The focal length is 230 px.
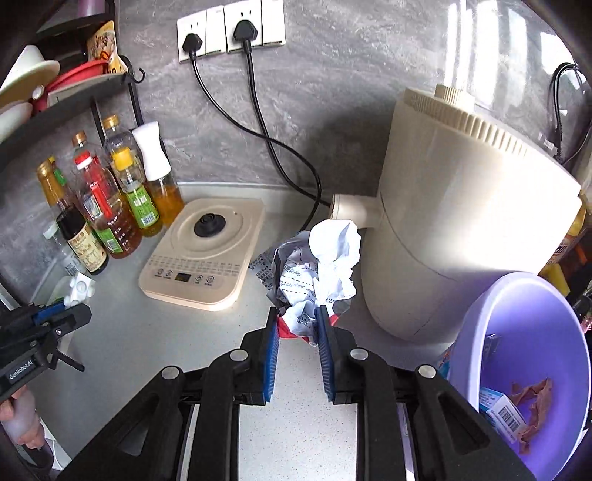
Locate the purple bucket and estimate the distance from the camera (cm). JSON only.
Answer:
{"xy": [465, 332], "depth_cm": 9.9}

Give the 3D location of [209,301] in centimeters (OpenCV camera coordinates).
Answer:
(-10.8, 6.0, 26.6)

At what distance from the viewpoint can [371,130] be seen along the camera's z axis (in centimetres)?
29.3

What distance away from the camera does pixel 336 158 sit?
341 mm

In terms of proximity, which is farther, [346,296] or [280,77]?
[280,77]

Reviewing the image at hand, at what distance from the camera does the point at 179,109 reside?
1.003 feet

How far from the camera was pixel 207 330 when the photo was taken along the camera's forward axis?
268 mm

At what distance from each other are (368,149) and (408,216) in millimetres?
200

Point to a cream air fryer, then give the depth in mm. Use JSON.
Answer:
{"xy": [462, 207], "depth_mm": 118}

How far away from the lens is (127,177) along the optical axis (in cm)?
30.3

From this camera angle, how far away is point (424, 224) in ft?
0.493

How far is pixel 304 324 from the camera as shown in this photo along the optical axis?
116 millimetres

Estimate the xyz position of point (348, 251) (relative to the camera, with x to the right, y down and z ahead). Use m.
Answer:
(0.030, -0.001, 0.127)

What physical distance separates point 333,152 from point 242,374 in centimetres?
34.2

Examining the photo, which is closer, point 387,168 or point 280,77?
point 387,168

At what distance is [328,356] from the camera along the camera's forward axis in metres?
0.081

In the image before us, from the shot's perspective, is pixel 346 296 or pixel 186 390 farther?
pixel 346 296

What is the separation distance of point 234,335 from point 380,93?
0.384 metres

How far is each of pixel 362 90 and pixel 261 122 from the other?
16.1 centimetres
